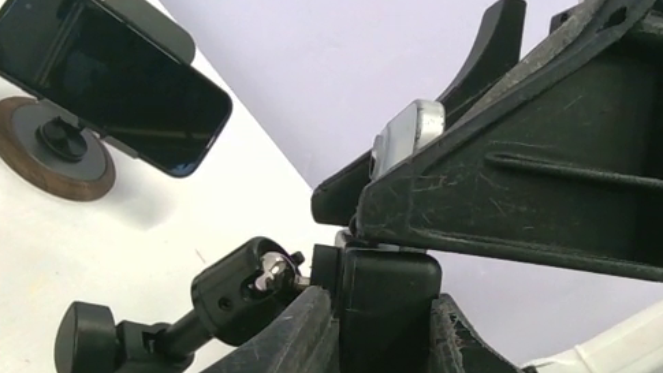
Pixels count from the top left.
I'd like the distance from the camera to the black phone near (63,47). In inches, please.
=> 14.6 inches.
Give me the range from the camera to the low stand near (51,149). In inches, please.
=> 16.5 inches.
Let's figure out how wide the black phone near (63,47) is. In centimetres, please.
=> 7.3 centimetres.
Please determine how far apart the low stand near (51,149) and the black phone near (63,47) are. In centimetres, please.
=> 8.4 centimetres.
